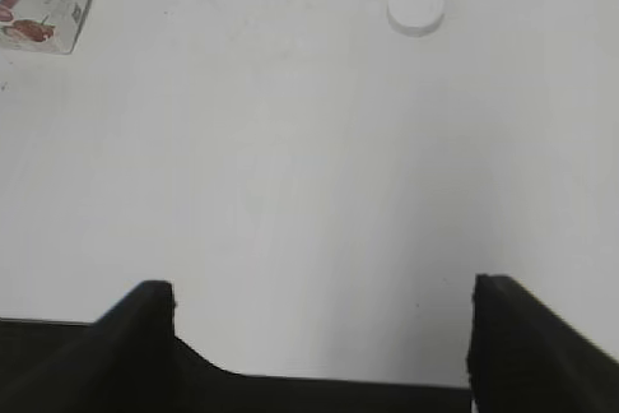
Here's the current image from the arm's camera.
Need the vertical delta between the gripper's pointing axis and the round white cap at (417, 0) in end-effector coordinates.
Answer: Up: 1.3 cm.
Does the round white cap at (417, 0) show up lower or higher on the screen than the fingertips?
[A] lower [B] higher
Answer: [B]
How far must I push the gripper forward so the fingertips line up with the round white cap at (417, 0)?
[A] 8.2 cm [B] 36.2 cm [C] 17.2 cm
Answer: [B]
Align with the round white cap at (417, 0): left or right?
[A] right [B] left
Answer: [A]
